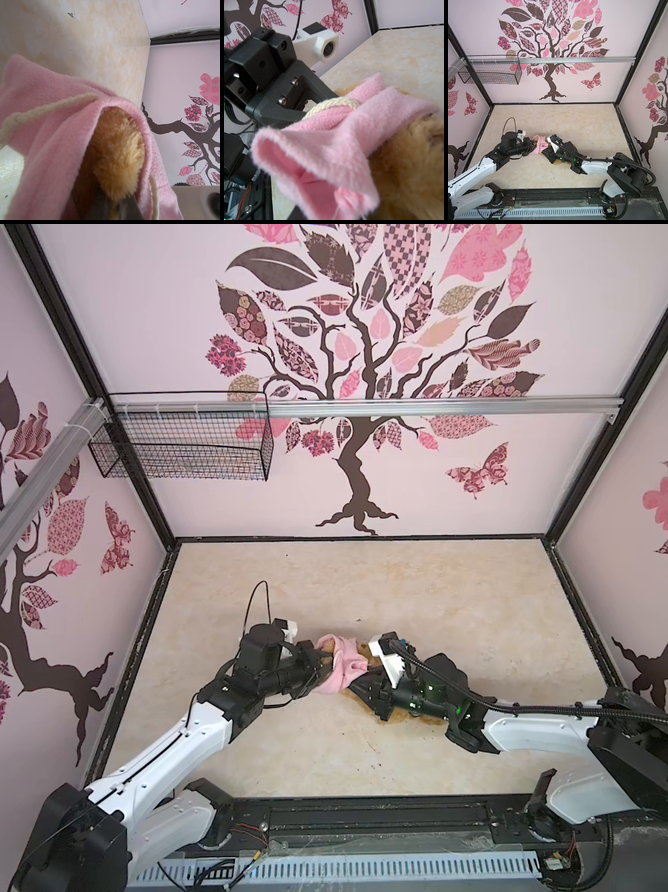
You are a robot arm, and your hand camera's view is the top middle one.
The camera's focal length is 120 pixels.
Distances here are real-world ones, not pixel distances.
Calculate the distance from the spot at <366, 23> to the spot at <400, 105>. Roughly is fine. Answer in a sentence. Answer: Taking depth into account, the spot at <366, 23> and the spot at <400, 105> are 753 mm apart.
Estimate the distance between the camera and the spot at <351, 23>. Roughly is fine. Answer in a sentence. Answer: In camera coordinates, the spot at <351, 23> has a depth of 631 mm.
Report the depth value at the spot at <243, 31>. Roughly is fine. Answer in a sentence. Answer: The spot at <243, 31> has a depth from the camera of 439 mm.
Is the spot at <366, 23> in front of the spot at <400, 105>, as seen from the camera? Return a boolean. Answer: false
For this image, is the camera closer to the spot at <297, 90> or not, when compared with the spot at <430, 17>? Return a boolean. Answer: true
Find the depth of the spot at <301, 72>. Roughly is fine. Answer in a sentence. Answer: The spot at <301, 72> appears at a camera distance of 116 mm.
